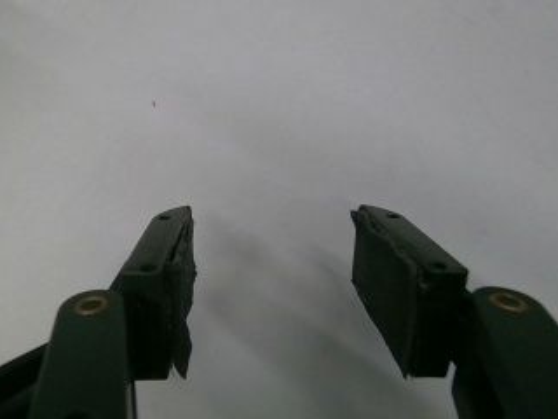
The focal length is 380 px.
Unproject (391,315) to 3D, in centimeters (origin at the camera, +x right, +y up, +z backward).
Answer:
(2.3, -2.2, -8.1)

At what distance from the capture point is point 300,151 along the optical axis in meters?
0.139

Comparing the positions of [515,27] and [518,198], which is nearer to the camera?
[518,198]

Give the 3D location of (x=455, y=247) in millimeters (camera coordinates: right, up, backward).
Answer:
(58, -12, -132)

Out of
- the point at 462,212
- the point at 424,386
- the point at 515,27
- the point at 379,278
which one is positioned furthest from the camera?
the point at 515,27

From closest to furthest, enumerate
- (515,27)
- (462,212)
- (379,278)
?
1. (379,278)
2. (462,212)
3. (515,27)

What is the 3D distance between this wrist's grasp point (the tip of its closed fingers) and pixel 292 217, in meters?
0.018

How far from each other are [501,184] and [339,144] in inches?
2.30

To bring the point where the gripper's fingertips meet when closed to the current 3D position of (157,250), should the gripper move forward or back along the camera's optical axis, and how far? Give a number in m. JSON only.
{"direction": "back", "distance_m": 0.039}

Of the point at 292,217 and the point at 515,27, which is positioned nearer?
the point at 292,217

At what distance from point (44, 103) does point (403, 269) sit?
0.139 metres

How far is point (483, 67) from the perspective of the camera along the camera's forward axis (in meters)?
0.160

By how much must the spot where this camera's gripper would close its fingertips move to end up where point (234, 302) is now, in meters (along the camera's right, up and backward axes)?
(-0.012, -0.023, -0.005)

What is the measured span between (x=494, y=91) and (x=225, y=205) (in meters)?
0.115

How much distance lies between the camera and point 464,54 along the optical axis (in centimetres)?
16.2

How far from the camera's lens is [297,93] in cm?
14.8

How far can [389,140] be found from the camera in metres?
0.144

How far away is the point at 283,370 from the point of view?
0.368 ft

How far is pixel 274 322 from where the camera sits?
0.383ft

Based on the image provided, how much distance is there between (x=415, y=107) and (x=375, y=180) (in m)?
0.036

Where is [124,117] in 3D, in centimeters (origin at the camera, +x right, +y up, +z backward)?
(-5.8, 3.5, -13.8)

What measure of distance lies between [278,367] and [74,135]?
0.108m

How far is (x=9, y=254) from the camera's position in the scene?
0.116 meters

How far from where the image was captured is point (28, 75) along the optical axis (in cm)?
14.1

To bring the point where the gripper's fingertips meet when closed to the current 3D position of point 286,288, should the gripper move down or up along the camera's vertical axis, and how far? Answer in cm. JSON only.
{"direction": "down", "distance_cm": 1.9}

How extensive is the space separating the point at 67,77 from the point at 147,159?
5.1 centimetres

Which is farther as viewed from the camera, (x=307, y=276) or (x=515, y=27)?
(x=515, y=27)
